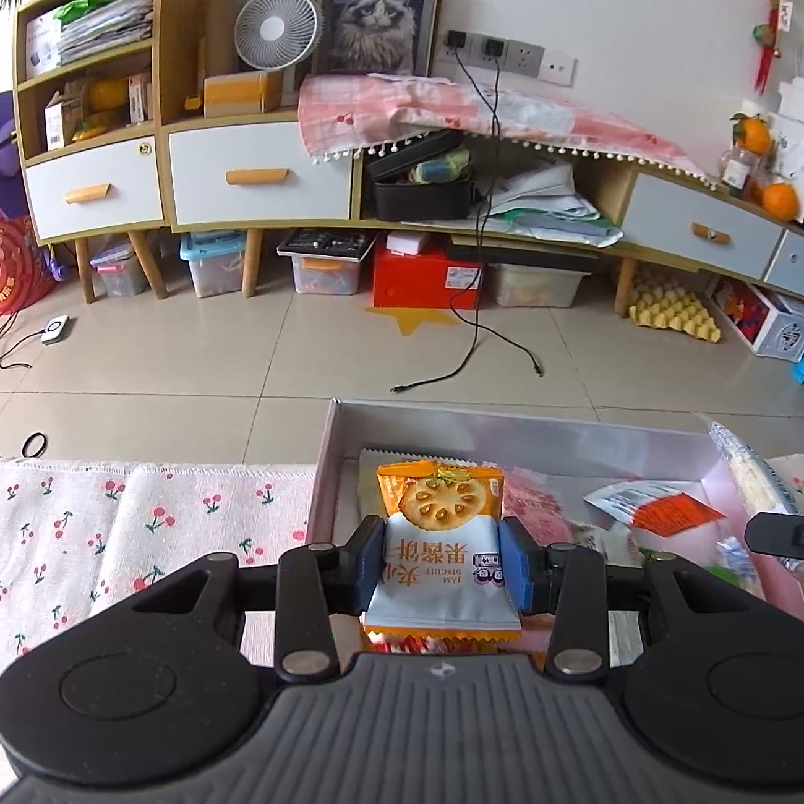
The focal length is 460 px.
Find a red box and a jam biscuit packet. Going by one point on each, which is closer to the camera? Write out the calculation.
Red box: at (422, 280), depth ≈ 91.4 cm
Jam biscuit packet: at (443, 573), depth ≈ 13.6 cm
Compare the depths: 13.6 < 91.4
Closer: jam biscuit packet
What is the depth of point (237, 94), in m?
0.603
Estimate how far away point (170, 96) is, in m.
0.592
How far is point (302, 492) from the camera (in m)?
0.234
